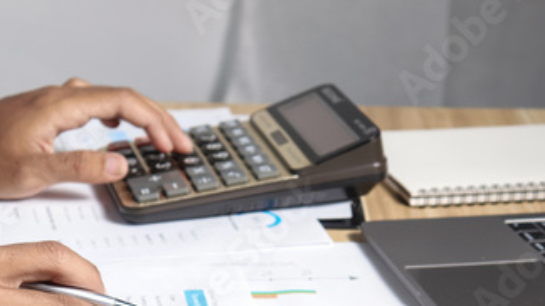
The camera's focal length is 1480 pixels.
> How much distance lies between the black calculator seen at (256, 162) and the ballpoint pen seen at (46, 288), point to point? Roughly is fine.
My estimate is 193 mm.
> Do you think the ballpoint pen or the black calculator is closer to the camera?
The ballpoint pen is in front.
